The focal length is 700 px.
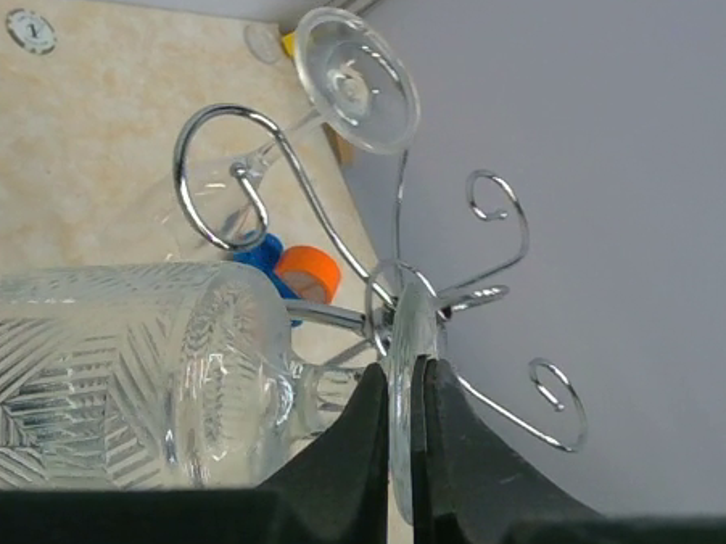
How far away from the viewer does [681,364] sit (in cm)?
75.2

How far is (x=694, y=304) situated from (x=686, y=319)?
19 mm

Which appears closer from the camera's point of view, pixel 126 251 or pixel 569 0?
pixel 126 251

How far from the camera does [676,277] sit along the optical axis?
0.74 metres

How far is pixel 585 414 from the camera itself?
82.9 centimetres

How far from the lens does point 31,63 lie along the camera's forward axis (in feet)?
1.96

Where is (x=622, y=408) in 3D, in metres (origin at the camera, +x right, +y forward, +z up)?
(0.309, 0.803, -0.161)

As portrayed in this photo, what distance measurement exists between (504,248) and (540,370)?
0.16 meters

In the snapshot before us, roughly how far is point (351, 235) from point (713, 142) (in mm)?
415

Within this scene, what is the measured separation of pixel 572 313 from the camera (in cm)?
81.3

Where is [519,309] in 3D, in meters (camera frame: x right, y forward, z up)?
(0.195, 0.851, -0.047)

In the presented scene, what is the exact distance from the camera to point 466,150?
84.7 centimetres

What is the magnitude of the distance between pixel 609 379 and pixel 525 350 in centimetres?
10.7

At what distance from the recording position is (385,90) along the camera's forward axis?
1.065ft

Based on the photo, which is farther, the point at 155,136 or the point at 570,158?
the point at 570,158

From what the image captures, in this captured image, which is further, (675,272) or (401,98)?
(675,272)

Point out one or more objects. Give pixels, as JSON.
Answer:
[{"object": "wine glass", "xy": [97, 372]}]

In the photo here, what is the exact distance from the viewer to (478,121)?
0.83 metres
